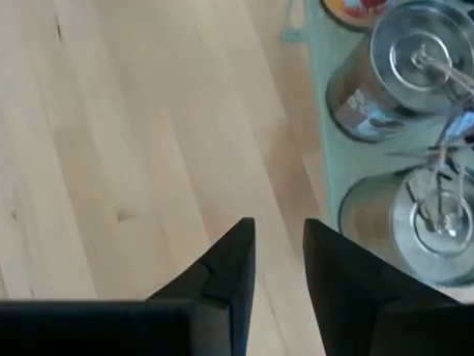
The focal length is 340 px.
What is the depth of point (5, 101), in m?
0.402
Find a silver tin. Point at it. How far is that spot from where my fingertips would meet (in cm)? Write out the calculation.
Where the fingertips would meet: pixel (283, 233), depth ≈ 10.9 cm
Silver tin: pixel (387, 95), depth ≈ 20.6 cm
Forward = object depth - fingertip depth = 20.6 - 10.9 = 9.7 cm
Right of the fingertips ≈ 7.4 cm
Down from the fingertips ≈ -6.8 cm
Total distance = √(forward² + right² + down²) = √(9.7² + 7.4² + (-6.8)²) = 14.0 cm
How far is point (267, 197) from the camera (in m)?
0.415
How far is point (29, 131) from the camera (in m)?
0.401
